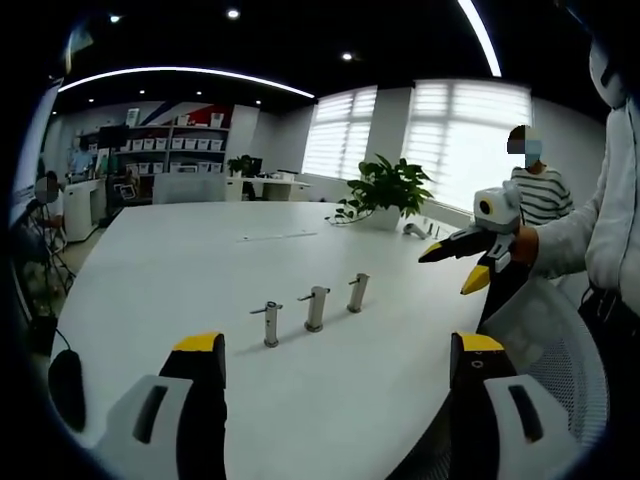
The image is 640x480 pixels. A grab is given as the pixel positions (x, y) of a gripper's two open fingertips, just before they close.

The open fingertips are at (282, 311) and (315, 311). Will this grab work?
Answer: No

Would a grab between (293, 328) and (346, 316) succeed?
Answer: No

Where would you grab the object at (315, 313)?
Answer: [[284, 313], [336, 305]]

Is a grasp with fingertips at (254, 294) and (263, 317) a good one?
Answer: No

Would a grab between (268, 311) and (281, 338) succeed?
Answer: Yes

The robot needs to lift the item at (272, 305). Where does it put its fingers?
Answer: [[238, 325], [294, 325]]

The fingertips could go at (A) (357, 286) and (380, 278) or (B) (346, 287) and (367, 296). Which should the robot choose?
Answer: B

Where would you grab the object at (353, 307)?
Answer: [[341, 296], [371, 287]]

